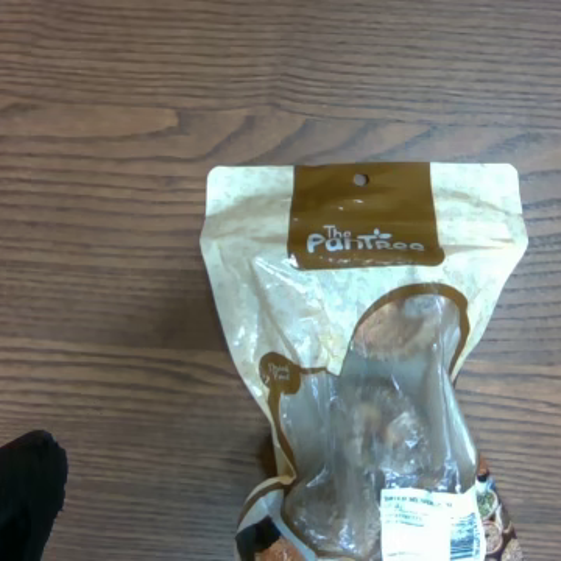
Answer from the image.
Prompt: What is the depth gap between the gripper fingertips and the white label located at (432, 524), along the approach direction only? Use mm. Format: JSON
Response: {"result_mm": 87}

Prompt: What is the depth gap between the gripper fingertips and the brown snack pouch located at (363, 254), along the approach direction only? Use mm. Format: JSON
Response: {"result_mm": 138}

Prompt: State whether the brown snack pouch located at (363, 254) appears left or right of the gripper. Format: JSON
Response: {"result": "right"}

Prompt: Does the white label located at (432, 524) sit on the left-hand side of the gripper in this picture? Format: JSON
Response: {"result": false}

